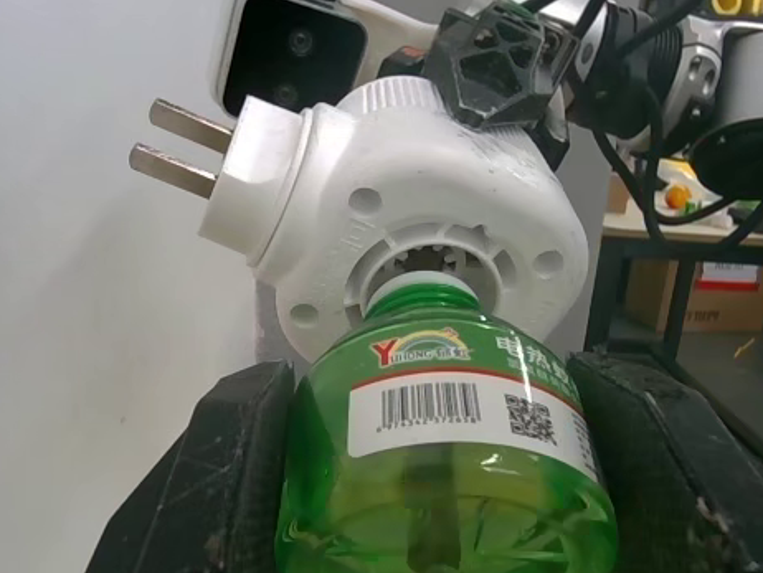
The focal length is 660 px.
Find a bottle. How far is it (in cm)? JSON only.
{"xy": [417, 443], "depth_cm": 6.7}
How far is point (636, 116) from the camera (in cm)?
31.0
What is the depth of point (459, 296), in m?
0.095
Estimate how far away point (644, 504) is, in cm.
7.0
